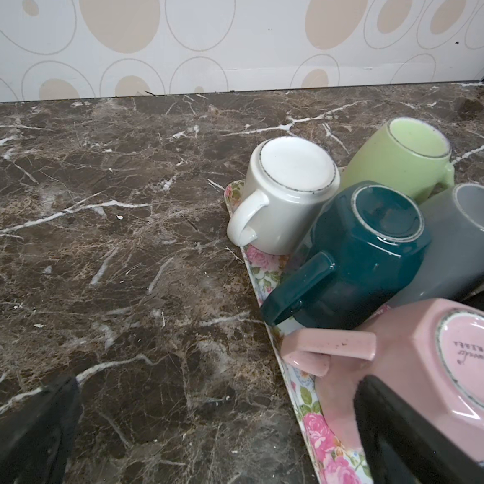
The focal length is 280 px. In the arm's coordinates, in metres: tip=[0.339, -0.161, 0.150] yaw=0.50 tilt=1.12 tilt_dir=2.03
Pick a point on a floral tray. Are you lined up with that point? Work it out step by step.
Floral tray: pixel (257, 277)
Spot straight below the gripper: (195, 434)
Error right in the image: about 0.057 m
Error up in the image: about 0.121 m
Image right, in the arm's axes = (cos(yaw), sin(yaw)) = (cos(0.50), sin(0.50)) = (0.878, 0.479)
Image up, in the arm's axes = (-sin(yaw), cos(yaw)) = (-0.479, 0.878)
Move = error right * image right + error up * image up = 0.057 * (0.878, 0.479) + 0.121 * (-0.479, 0.878) = (-0.008, 0.134) m
New position = tip + move = (0.339, -0.161) + (-0.008, 0.134) = (0.331, -0.027) m
Length of the move = sqrt((-0.008)^2 + 0.134^2) = 0.134 m
Lined up (within 0.02 m)? 0.134 >= 0.02, so no
